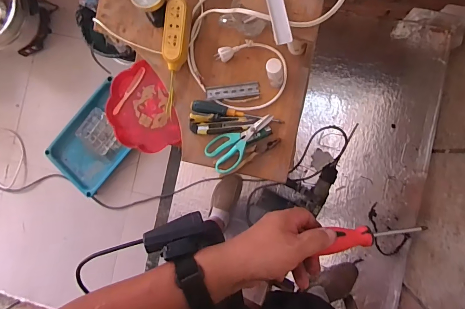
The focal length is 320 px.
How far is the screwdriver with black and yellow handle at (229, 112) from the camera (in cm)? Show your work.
Opposite edges: (191, 110), (260, 117)
Actual size across the line of sight ≈ 17.0 cm
Size in pixels = √((260 - 191)² + (117 - 110)²) = 69 px
Depth = focal length · actual size / size in pixels = 320 · 17.0 / 69 = 78.8 cm
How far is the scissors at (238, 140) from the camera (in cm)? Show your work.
Opposite edges: (203, 150), (273, 117)
Actual size across the line of sight ≈ 18.4 cm
Size in pixels = √((273 - 203)² + (150 - 117)²) = 77 px
Depth = focal length · actual size / size in pixels = 320 · 18.4 / 77 = 76.5 cm
